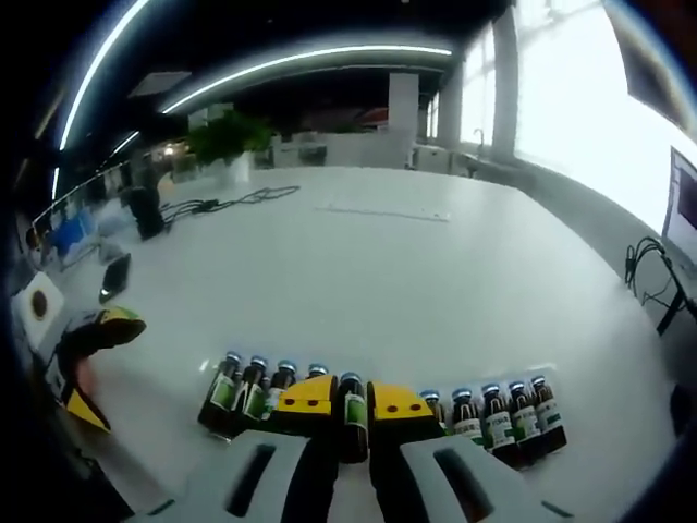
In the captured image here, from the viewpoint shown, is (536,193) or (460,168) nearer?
(536,193)

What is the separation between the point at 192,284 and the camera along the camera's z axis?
26.3 cm

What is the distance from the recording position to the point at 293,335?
0.672 feet

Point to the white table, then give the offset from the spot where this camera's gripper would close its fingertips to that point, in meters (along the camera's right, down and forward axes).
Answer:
(415, 274), offset (0.059, -0.051, 0.162)

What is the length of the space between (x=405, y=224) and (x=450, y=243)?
0.099m

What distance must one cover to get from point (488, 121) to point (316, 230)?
9.747 ft

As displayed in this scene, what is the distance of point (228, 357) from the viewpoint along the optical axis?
16.0 cm

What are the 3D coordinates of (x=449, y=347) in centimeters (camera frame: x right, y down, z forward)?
(8.0, 6.9, 19.1)

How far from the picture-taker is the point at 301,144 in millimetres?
3810

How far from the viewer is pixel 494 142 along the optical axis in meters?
1.959

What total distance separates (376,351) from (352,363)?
2.4cm

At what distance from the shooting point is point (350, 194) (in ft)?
1.986

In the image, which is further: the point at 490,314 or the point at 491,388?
the point at 490,314

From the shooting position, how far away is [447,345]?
0.633 ft

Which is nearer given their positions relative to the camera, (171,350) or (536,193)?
(171,350)

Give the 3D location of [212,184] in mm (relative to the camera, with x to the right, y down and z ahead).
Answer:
(-705, -410, 887)

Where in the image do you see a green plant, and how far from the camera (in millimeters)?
[227,136], 632 millimeters

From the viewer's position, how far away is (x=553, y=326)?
19.8 centimetres

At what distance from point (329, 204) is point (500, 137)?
2352 mm
